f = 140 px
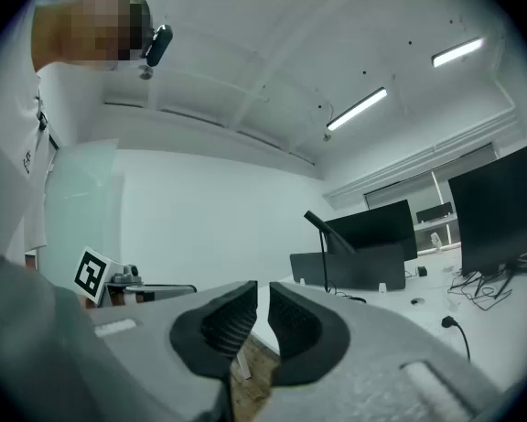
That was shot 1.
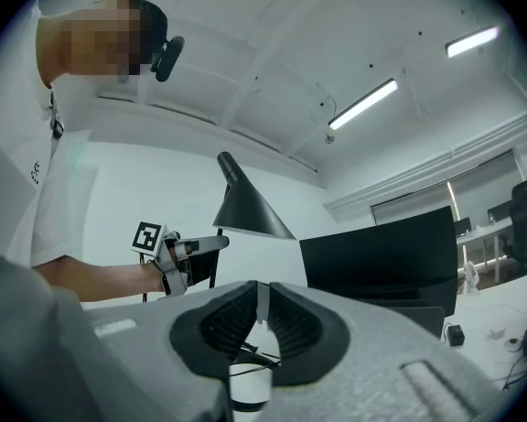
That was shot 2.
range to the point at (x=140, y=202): 1.2 meters
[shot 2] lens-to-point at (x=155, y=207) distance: 1.3 meters
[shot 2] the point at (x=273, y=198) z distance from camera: 2.3 meters
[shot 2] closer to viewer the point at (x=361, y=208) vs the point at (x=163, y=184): the point at (x=163, y=184)
